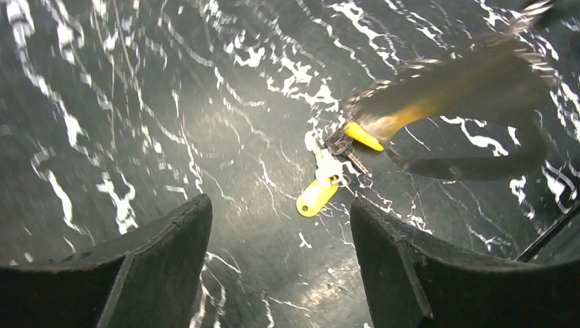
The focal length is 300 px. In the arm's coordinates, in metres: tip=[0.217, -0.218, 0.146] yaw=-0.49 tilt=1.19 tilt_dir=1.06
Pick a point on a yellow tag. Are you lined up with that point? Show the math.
Yellow tag: at (317, 195)
Going straight down, the gripper lands at: (272, 229)
Error right in the image ~ 0.041 m
Error up in the image ~ 0.031 m
Image right, in the arm's axes = (cos(yaw), sin(yaw)) = (cos(-0.49), sin(-0.49)) = (0.882, -0.471)
Image up, in the arm's axes = (-sin(yaw), cos(yaw)) = (0.471, 0.882)
Move = error right * image right + error up * image up = 0.041 * (0.882, -0.471) + 0.031 * (0.471, 0.882) = (0.051, 0.008) m
New position = tip + move = (0.217, -0.218) + (0.051, 0.008) = (0.268, -0.210) m
Distance to move = sqrt(0.051**2 + 0.008**2) = 0.052 m
Lined up (within 0.02 m)? 0.052 >= 0.02, so no
